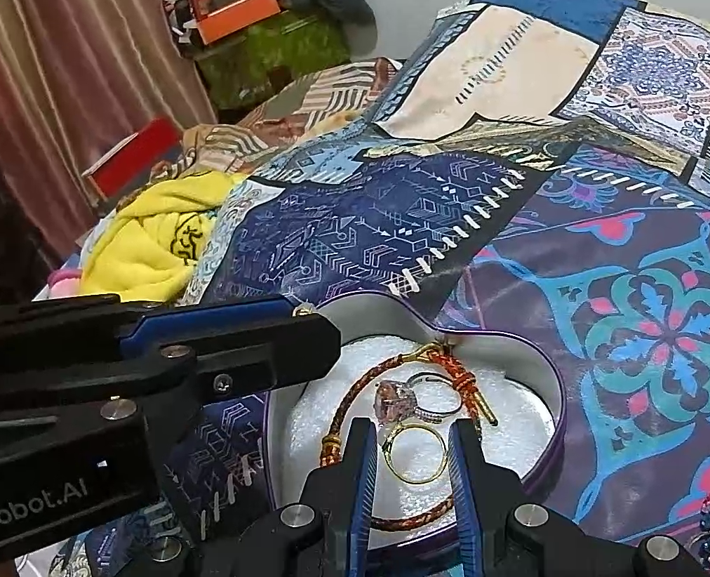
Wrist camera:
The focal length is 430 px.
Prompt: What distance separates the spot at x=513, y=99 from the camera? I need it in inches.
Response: about 17.3in

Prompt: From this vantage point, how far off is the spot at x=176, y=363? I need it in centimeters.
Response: about 8.6cm

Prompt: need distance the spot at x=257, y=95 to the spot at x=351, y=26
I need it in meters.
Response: about 0.492m

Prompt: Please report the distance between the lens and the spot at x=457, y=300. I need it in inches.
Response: about 7.3in

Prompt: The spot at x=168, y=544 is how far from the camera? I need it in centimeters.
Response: about 6.6cm

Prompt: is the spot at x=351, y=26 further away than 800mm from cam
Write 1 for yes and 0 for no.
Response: 1

